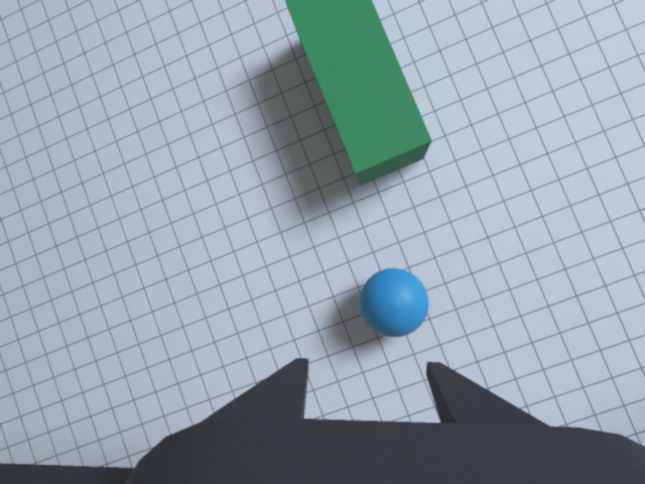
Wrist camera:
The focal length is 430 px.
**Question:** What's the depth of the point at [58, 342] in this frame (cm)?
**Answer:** 29.5 centimetres

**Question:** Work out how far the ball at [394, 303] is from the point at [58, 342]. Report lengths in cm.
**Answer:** 23.3 centimetres

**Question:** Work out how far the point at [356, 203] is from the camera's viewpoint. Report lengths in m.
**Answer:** 0.270 metres

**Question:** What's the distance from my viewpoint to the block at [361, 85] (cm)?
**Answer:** 22.6 centimetres

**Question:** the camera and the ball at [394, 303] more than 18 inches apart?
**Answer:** Nope

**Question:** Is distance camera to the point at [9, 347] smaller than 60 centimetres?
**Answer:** Yep

